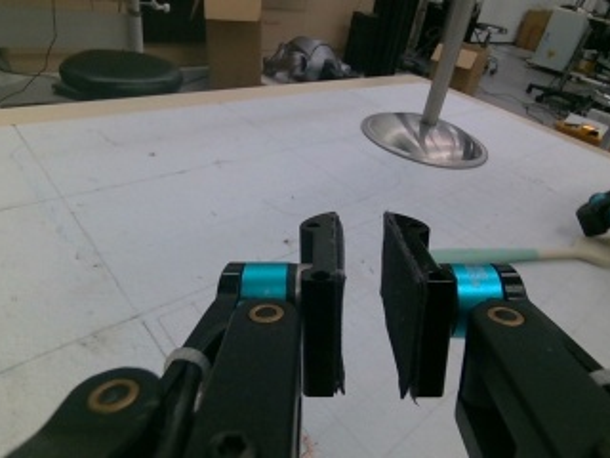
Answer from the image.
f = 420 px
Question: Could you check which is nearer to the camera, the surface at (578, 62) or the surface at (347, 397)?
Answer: The surface at (347, 397)

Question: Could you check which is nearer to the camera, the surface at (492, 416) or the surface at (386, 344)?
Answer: The surface at (492, 416)

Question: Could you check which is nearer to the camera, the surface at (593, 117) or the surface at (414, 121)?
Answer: The surface at (414, 121)

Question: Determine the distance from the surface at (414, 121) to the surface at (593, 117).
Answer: 293.7 centimetres

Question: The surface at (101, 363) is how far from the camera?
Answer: 19.0 centimetres

